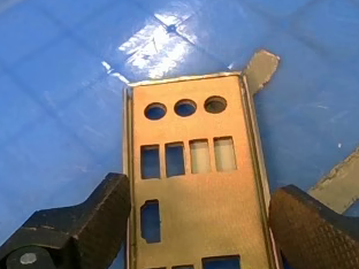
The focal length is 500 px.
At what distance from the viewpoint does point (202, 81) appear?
19.2 centimetres

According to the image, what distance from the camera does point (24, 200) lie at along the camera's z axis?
6.67 inches

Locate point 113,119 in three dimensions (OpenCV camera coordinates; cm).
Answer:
(-2.5, -0.5, 18.7)

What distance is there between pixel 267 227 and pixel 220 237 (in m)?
0.015

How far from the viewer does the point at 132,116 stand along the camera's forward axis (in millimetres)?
187

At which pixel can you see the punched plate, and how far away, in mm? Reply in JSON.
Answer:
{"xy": [206, 235], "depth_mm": 161}

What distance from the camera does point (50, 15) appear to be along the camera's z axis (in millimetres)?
228

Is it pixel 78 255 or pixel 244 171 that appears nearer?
pixel 78 255

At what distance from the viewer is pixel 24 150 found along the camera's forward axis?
0.183 meters

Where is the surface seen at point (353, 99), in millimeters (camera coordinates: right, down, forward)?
(61, -12, 180)

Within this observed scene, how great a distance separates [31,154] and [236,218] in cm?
7.8

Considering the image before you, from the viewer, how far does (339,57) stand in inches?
7.58

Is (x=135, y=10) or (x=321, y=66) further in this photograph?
(x=135, y=10)

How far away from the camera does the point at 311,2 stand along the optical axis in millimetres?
212

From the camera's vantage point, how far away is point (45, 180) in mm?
174

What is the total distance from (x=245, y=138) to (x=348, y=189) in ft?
0.126

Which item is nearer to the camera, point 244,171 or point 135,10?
point 244,171

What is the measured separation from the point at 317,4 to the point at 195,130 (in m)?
0.078
